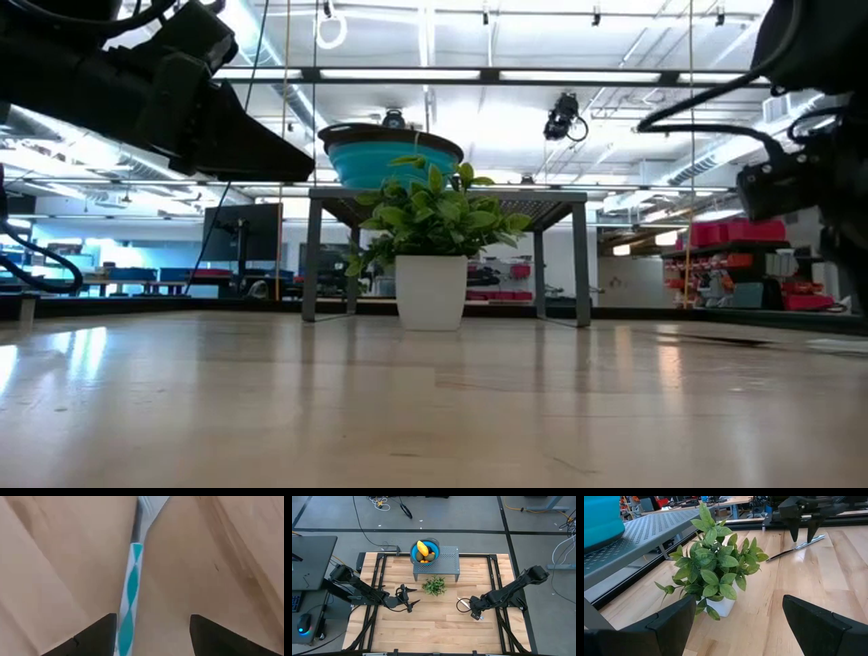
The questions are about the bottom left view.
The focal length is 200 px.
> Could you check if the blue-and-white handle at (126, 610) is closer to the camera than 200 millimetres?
Yes
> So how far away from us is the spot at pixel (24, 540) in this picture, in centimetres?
11.9 centimetres
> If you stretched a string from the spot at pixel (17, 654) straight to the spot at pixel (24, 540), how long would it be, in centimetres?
8.3 centimetres
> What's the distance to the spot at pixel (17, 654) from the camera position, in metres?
0.138 metres
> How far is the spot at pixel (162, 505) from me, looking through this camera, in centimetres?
10.5 centimetres
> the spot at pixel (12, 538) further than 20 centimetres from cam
No
